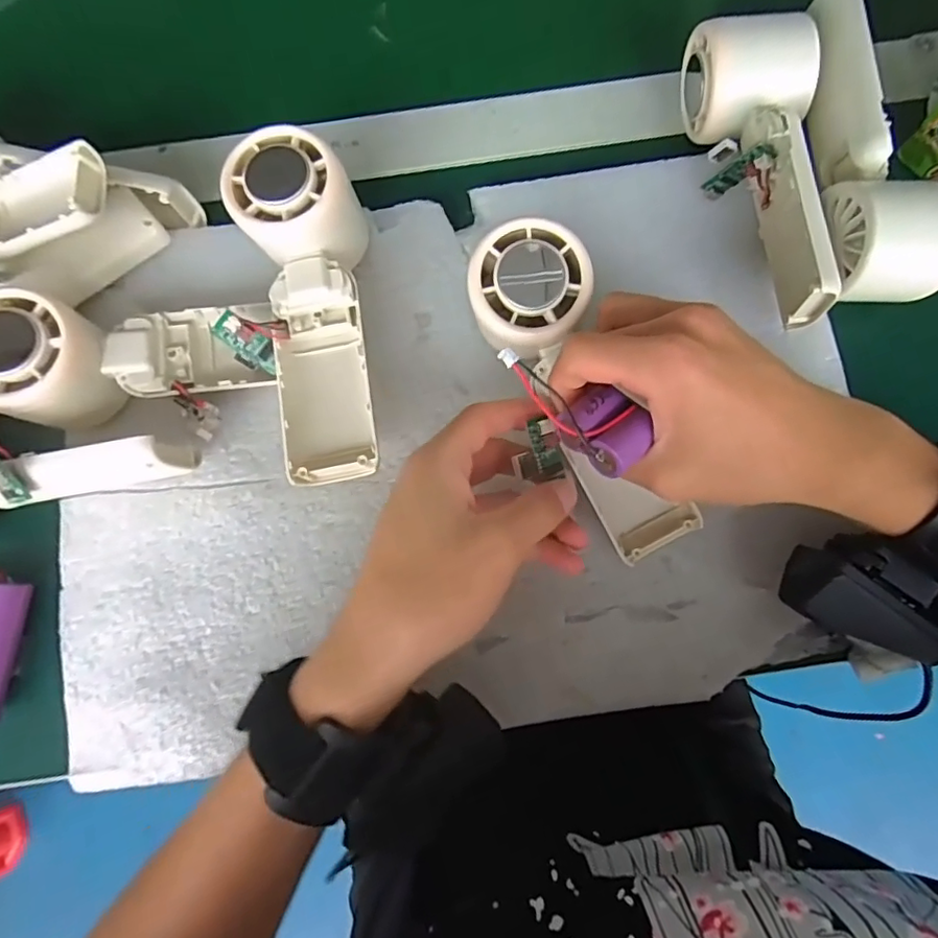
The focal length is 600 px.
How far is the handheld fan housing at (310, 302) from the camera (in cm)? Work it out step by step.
Opposite edges: (272, 126), (356, 480)
Physical size ≈ 17.8 cm
Size in the image = √((356 − 272)² + (480 − 126)²) = 364 px
Distance = focal length × physical size ÷ size in the image = 600 × 17.8 ÷ 364 = 29.3 cm
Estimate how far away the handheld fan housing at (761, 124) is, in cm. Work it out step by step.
Opposite edges: (761, 14), (787, 328)
Physical size ≈ 16.0 cm
Size in the image = √((787 − 761)² + (328 − 14)²) = 315 px
Distance = focal length × physical size ÷ size in the image = 600 × 16.0 ÷ 315 = 30.5 cm
